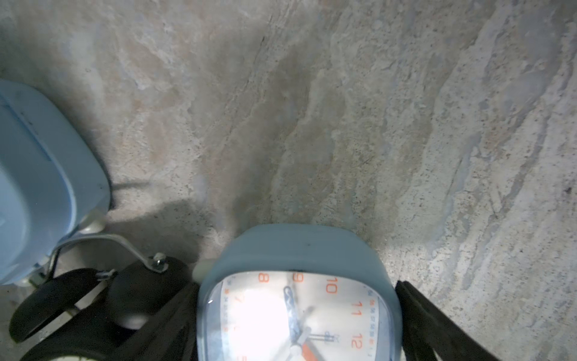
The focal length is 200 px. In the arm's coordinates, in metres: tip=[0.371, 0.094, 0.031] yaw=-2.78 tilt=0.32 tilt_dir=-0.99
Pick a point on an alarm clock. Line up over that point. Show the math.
Alarm clock: pixel (296, 299)
Where the gripper would land: (295, 294)
Error right in the picture ≈ 0.002 m
Error up in the picture ≈ 0.007 m, after correcting for the viewing angle (in raw pixels, the point is below the landing spot)
Picture right, in the arm's axes = (cos(yaw), sin(yaw)) = (cos(-2.78), sin(-2.78)) = (-0.935, -0.354)
Picture up, in the arm's axes = (-sin(yaw), cos(yaw)) = (0.354, -0.935)
Move = error right * picture right + error up * picture up = 0.002 * (-0.935, -0.354) + 0.007 * (0.354, -0.935) = (0.001, -0.007) m
Target = tip + move = (0.371, 0.094) + (0.001, -0.007) = (0.372, 0.087) m
Length of the move = sqrt(0.001^2 + (-0.007)^2) = 0.007 m
Lined up to begin with (within 0.02 m)? 0.007 < 0.02, so yes
